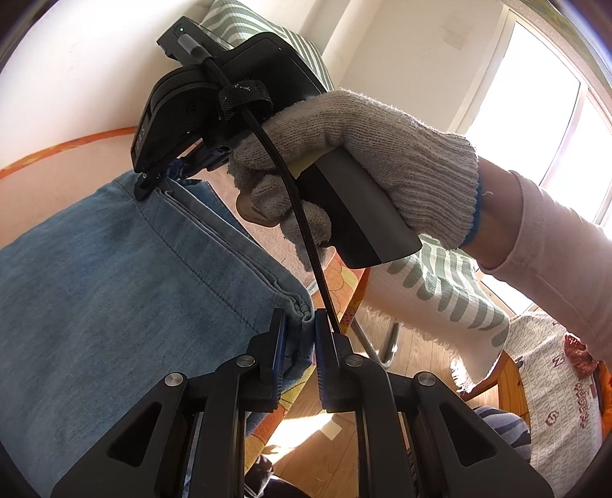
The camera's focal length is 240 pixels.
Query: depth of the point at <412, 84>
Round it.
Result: The camera depth at the point at <412, 84> is 77 centimeters.
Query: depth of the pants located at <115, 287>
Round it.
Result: The camera depth at the pants located at <115, 287> is 13 centimeters.
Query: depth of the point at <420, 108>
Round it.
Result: The camera depth at the point at <420, 108> is 81 centimeters.
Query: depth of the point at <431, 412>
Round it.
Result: The camera depth at the point at <431, 412> is 5 centimeters.
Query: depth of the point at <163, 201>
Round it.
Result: The camera depth at the point at <163, 201> is 16 centimeters.
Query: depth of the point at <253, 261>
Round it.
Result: The camera depth at the point at <253, 261> is 14 centimeters.
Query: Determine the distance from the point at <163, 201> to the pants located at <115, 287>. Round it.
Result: As the crow flies, the point at <163, 201> to the pants located at <115, 287> is 8 centimeters.
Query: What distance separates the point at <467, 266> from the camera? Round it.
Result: Looking through the camera, the point at <467, 266> is about 54 centimeters away.
